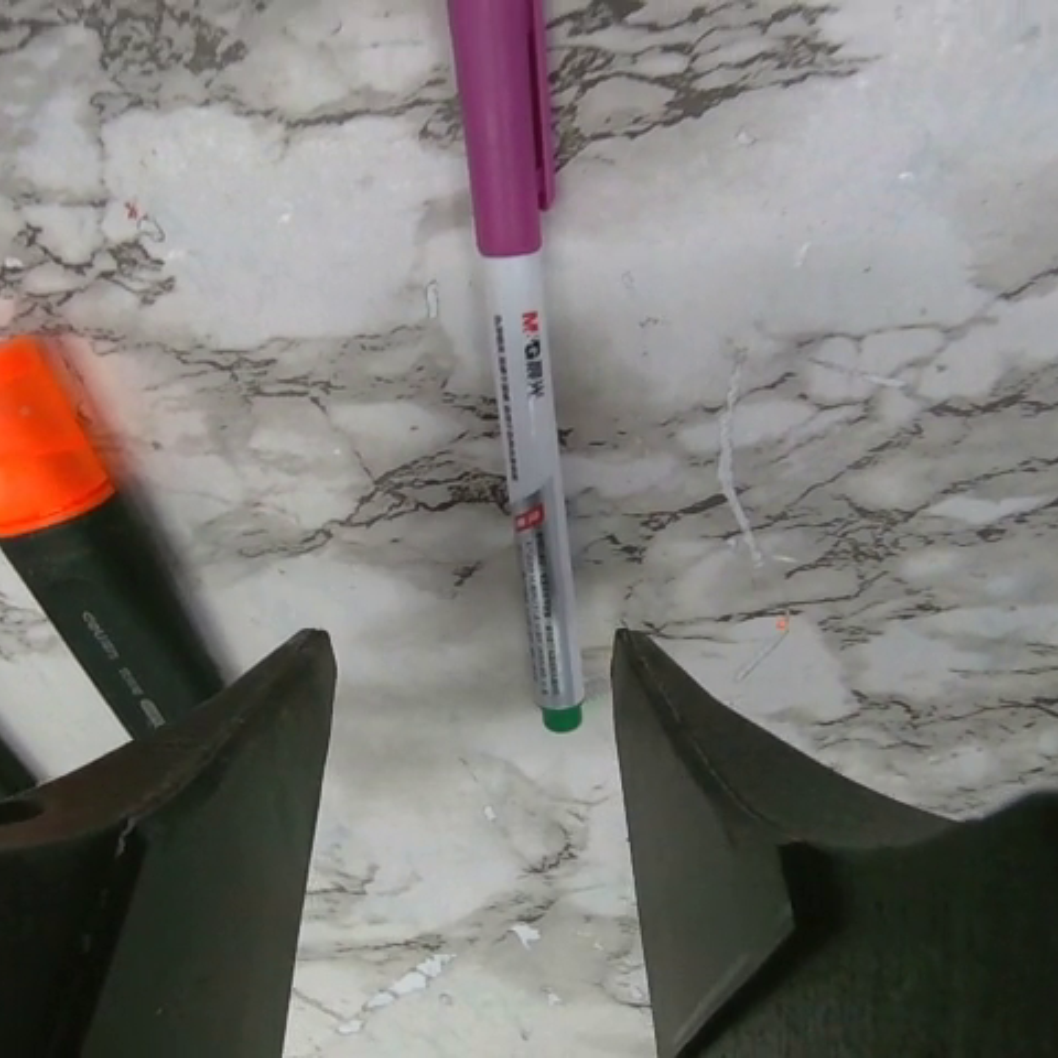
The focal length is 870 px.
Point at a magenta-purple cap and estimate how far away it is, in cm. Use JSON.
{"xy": [499, 34], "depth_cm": 12.8}
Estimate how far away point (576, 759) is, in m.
0.202
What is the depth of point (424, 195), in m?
0.149
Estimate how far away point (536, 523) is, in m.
0.167
